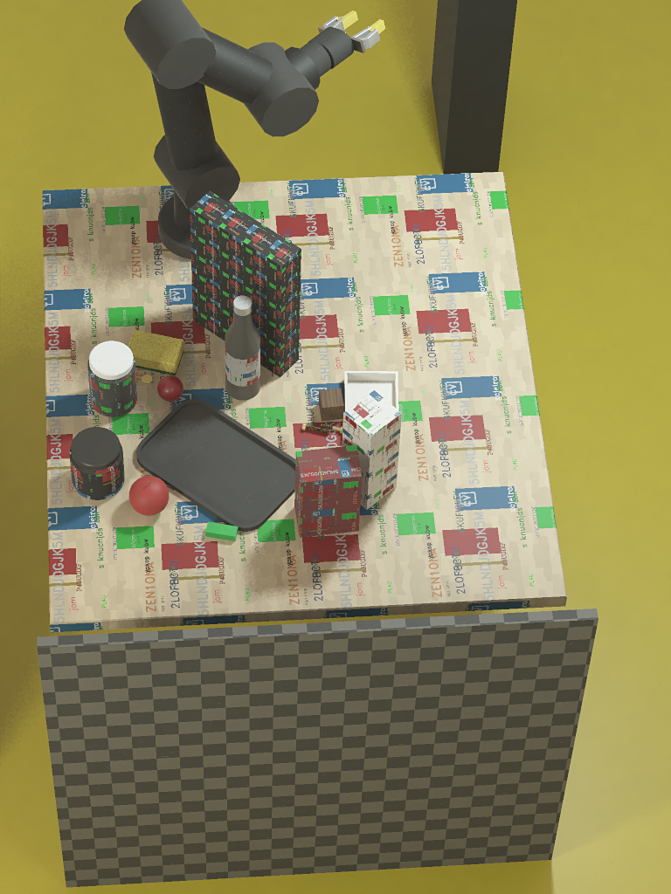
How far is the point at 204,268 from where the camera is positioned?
15.200 feet

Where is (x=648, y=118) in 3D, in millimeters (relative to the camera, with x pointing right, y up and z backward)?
(681, 715, -5924)

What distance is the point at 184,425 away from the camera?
182.72 inches

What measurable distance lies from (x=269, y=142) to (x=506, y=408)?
1380mm

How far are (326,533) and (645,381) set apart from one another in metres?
1.207

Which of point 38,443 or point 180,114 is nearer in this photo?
point 180,114

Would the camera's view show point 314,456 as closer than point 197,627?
Yes

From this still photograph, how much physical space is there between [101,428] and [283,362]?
1.188 ft

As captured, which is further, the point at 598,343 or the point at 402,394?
the point at 598,343

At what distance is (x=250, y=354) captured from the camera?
15.028 ft

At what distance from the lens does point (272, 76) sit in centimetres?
454.2

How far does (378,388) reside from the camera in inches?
184.94

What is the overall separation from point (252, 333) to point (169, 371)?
8.41 inches

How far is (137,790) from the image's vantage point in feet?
14.909

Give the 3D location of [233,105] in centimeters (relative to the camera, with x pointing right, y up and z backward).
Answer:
(-22.1, 74.3, -591.5)

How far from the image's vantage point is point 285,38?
6.036m

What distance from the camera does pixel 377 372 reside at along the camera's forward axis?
469.2cm
